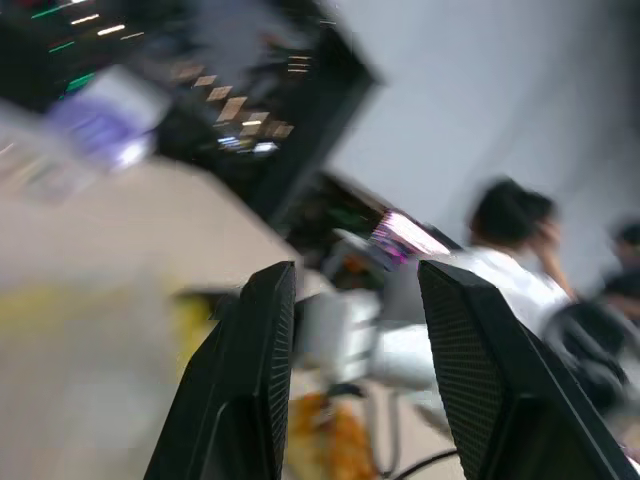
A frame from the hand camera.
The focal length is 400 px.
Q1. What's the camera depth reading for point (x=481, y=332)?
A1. around 6.9 cm

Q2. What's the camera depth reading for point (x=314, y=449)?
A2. around 31.1 cm

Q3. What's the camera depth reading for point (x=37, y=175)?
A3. around 43.0 cm

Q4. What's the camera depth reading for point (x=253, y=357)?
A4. around 6.5 cm

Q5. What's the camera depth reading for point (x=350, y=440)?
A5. around 33.3 cm

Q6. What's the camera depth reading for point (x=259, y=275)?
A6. around 9.0 cm

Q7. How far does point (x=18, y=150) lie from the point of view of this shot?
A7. around 43.9 cm

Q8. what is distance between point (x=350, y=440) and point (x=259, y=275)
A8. around 29.3 cm

